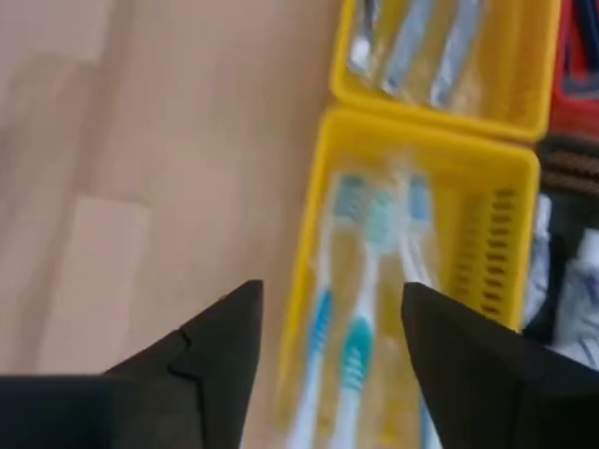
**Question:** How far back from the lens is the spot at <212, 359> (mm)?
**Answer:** 64 mm

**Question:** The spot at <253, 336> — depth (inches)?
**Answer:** 3.6 in

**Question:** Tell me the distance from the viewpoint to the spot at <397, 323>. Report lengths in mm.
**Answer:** 198 mm

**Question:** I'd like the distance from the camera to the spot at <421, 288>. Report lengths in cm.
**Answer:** 10.0 cm

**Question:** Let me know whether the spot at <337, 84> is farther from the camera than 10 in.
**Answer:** Nope

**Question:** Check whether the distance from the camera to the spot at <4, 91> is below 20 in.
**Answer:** Yep

